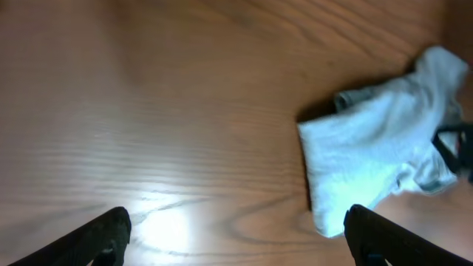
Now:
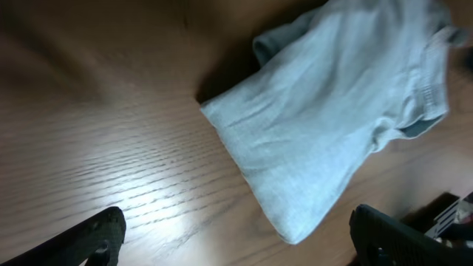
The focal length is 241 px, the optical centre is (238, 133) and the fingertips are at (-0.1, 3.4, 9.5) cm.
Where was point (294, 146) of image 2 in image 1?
[351, 163]
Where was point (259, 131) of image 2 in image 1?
[332, 147]
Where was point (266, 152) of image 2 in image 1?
[332, 162]
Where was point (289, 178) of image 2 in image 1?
[342, 183]
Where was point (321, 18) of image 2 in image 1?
[380, 92]
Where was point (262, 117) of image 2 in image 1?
[336, 140]
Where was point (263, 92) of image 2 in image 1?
[340, 125]
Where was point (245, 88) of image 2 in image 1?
[330, 119]
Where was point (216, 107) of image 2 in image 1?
[309, 126]
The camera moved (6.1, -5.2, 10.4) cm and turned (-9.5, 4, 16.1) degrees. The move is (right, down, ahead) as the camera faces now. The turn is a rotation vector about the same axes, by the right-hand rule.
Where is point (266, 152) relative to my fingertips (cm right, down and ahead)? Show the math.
In image 1: (332, 162)
Lens distortion: small
Corrected for the turn = (332, 162) rotated by (9.5, -4, -16.1) degrees = (312, 98)
Disparity in y = 98 - 152 = -54 px
Pixels from centre = 98 - 133 = -35 px
Depth = (focal length * move down - pixels from centre * move ahead) / disparity = (241 * (-5.2) - (-35) * 10.4) / (-54) = (-1253.2 - (-364)) / (-54) = -889.2 / (-54) = 16.5 cm
Right of the camera = (x - centre x) * depth / focal length = (266 - 238) * 16.5 / 241 = 1.9 cm
Down from the camera = (y - centre y) * depth / focal length = (152 - 133) * 16.5 / 241 = 1.3 cm
From the fingertips = (right, down, depth) - fingertips = (1.9, 1.3, 16.5) - (-0.1, 3.4, 9.5) = (2.0, -2.1, 7.0) cm
Between the fingers? no
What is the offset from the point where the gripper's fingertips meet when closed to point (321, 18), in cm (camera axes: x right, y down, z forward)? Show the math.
In image 1: (380, 92)
Lens distortion: small
Corrected for the turn = (380, 92) rotated by (9.5, -4, -16.1) degrees = (343, 15)
Disparity in x = 343 - 321 = 22 px
Pixels from centre = 343 - 238 = 105 px
Depth = (focal length * move right - pixels from centre * move ahead) / disparity = (241 * 6.1 - 105 * 10.4) / 22 = (1470.1 - 1092) / 22 = 378.1 / 22 = 17.2 cm
Right of the camera = (x - centre x) * depth / focal length = (321 - 238) * 17.2 / 241 = 5.9 cm
Down from the camera = (y - centre y) * depth / focal length = (18 - 133) * 17.2 / 241 = -8.2 cm
From the fingertips = (right, down, depth) - fingertips = (5.9, -8.2, 17.2) - (-0.1, 3.4, 9.5) = (6.0, -11.6, 7.7) cm
Between the fingers? no
